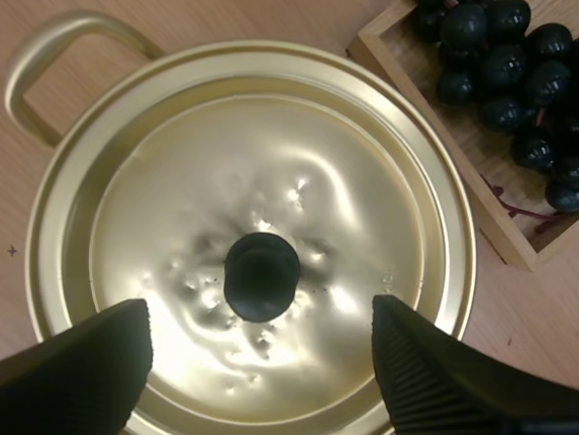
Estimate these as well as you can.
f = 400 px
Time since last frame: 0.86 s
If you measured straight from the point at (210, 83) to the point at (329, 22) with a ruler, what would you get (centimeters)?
Estimated: 10.5 cm.
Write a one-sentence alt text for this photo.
A gripper's view of a gold-coloured lidded pot with a black knob, beside a wooden tray of dark grapes on a wood-look surface.
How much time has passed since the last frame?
0.86 s
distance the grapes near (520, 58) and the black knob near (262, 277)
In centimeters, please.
Looks like 15.6 cm.
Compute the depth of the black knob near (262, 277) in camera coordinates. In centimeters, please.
The camera is 12.6 cm from the black knob near (262, 277).
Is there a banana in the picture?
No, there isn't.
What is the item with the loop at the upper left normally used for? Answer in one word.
Cooking
